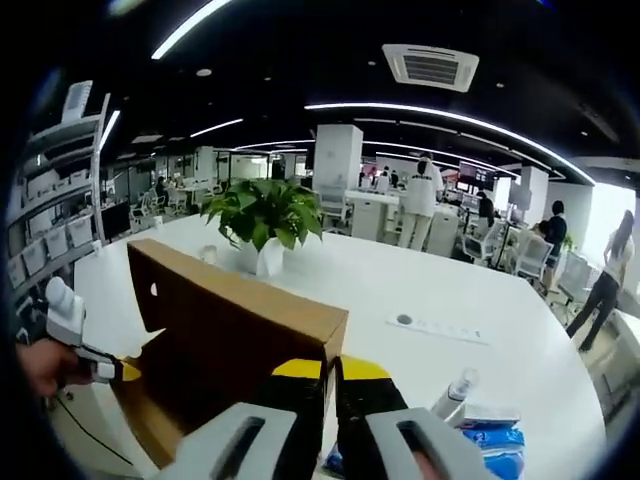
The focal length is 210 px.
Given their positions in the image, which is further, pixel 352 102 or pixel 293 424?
pixel 352 102

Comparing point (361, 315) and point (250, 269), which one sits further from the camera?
point (250, 269)

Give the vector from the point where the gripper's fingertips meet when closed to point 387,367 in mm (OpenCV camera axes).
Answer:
(96, 153, 228)

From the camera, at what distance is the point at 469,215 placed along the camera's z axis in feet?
8.924

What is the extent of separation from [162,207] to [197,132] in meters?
2.177

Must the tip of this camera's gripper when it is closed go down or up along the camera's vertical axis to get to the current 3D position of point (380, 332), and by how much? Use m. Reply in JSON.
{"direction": "down", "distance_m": 0.113}

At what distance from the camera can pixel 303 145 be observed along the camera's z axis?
16.994 feet

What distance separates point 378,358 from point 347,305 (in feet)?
0.615

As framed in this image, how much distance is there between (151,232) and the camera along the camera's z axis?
100.0 cm

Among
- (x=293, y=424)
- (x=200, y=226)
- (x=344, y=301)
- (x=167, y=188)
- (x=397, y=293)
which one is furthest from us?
(x=167, y=188)

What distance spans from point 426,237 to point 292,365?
125.30 inches

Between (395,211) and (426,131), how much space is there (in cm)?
320.1

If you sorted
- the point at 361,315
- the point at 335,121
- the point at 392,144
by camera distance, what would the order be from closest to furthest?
the point at 361,315, the point at 335,121, the point at 392,144

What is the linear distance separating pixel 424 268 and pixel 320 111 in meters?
4.861

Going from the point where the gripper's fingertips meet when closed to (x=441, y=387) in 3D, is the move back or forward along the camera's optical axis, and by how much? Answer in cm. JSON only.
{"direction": "forward", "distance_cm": 17.2}

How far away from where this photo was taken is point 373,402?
0.205ft

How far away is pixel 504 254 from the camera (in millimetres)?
2454

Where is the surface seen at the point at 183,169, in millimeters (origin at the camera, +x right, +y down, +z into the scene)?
(-4234, -2551, 4569)

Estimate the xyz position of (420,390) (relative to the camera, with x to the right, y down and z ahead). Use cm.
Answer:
(15.9, 23.6, 30.0)

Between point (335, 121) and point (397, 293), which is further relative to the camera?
point (335, 121)

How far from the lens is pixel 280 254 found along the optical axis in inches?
26.98

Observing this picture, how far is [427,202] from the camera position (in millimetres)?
2402

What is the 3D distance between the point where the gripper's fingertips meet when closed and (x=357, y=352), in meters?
0.300

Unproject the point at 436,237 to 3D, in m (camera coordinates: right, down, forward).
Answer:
(1.548, -0.308, 2.837)

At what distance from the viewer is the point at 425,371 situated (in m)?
0.340

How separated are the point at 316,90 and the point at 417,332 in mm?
4023

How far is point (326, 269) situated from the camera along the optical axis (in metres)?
0.733
